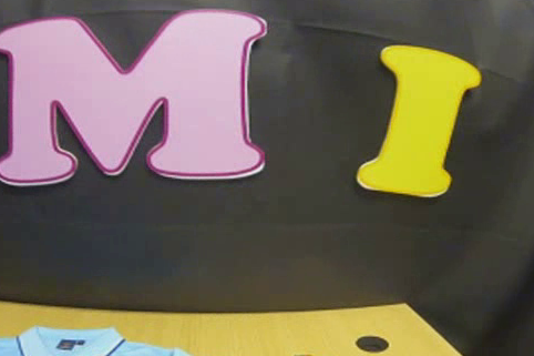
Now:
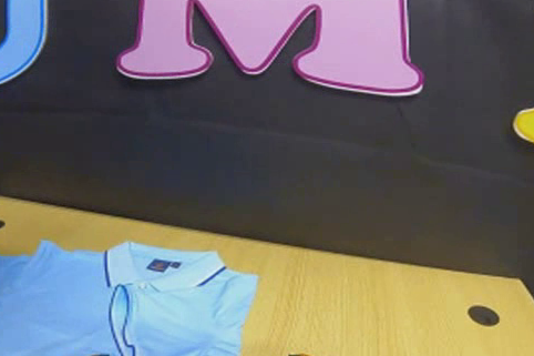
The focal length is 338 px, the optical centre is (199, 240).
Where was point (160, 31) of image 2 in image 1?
[28, 137]
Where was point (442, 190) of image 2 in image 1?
[305, 242]
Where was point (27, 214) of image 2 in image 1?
out of view
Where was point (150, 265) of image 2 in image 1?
[58, 345]
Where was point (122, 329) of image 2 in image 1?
out of view
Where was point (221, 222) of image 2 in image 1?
[108, 303]
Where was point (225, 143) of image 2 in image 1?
[98, 236]
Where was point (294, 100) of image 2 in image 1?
[151, 192]
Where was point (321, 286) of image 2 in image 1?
[209, 346]
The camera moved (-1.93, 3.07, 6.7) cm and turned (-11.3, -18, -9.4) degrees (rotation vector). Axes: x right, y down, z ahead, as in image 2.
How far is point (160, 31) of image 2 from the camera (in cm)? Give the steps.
In image 1: (28, 137)
Lens distortion: too large to triangulate
Depth by eye ≈ 33.6 cm
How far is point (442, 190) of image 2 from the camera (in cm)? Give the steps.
In image 1: (305, 242)
Lens distortion: too large to triangulate
Depth by eye ≈ 38.6 cm
